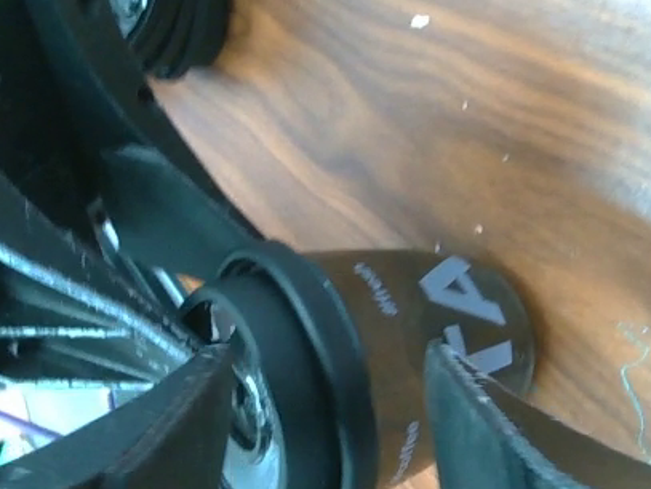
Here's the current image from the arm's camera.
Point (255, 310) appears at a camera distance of 0.160 meters.
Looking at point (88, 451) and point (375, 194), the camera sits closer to point (88, 451).
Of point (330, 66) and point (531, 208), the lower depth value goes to point (531, 208).
